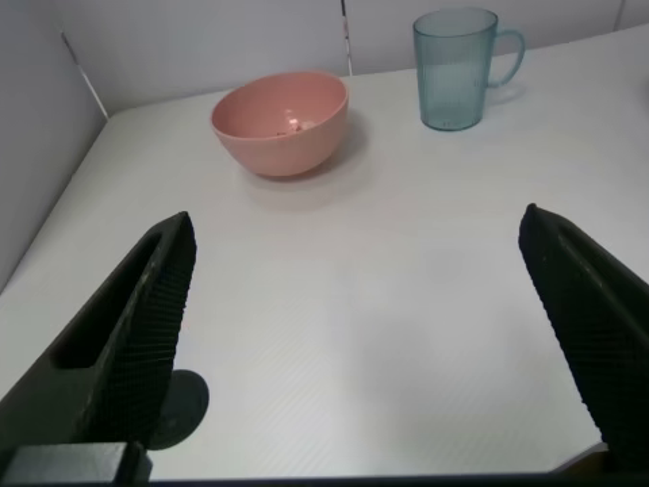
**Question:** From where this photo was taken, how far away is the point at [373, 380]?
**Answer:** 289 mm.

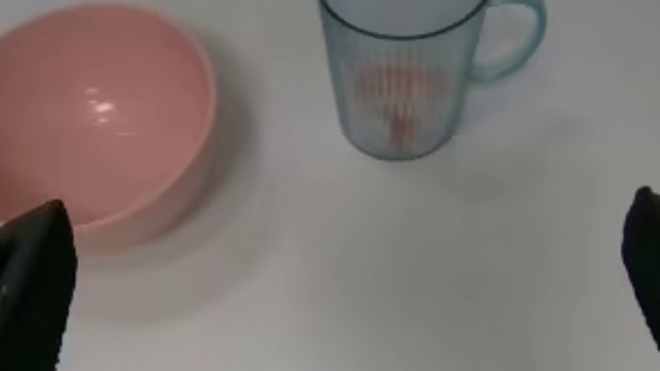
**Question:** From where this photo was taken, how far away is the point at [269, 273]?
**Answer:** 397 mm.

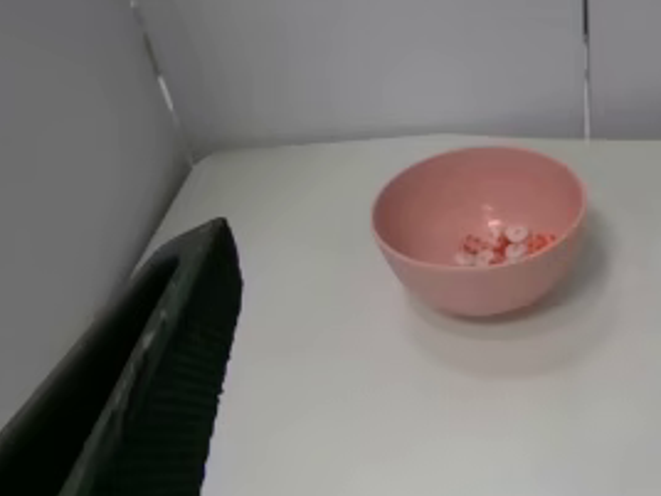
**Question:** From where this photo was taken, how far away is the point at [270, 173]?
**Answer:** 780 mm.

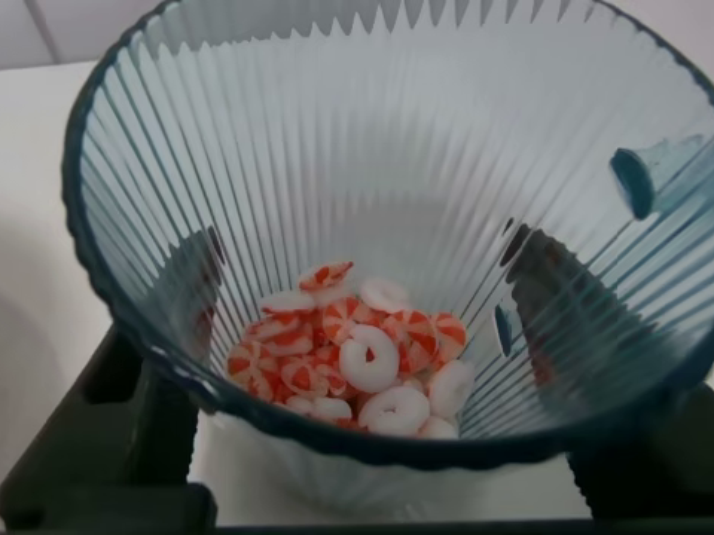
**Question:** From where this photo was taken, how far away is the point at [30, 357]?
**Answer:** 146 mm.

